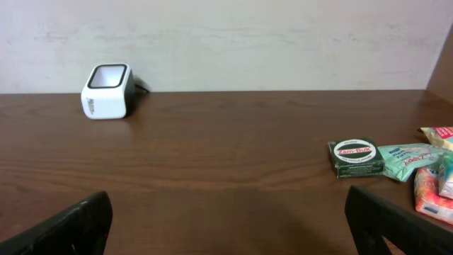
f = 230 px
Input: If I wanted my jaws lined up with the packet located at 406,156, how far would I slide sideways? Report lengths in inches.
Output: Approximately 11 in right.
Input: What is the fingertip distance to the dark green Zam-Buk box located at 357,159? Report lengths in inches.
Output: It measures 12 in.
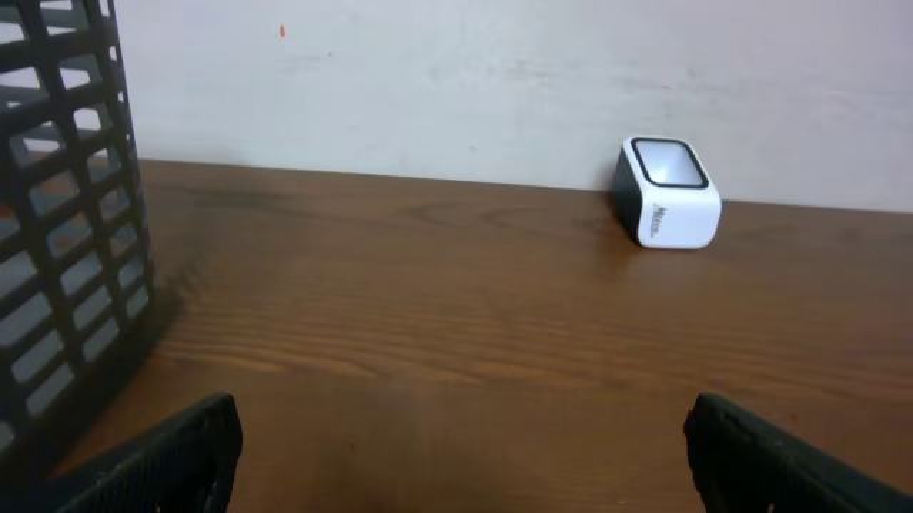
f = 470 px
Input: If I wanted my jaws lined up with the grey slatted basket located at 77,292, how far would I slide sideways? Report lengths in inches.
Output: Approximately 8 in left.
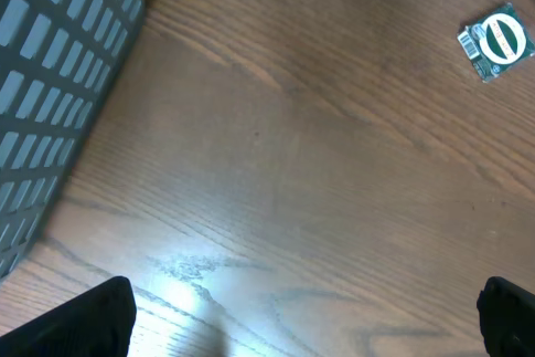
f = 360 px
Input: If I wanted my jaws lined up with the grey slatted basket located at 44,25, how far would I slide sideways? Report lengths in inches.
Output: Approximately 6 in left.
